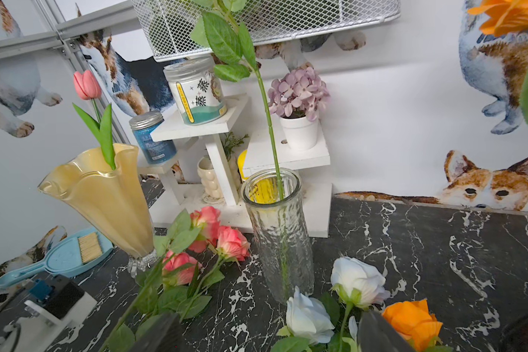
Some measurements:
If a tool sits on the right side of the creamy-yellow vase in the camera's view and pushes it sideways, will the creamy-yellow vase move away from the gripper?
yes
Sliding the creamy-yellow vase straight sideways out of the frame, which way is the shorter trip, right or left?
left
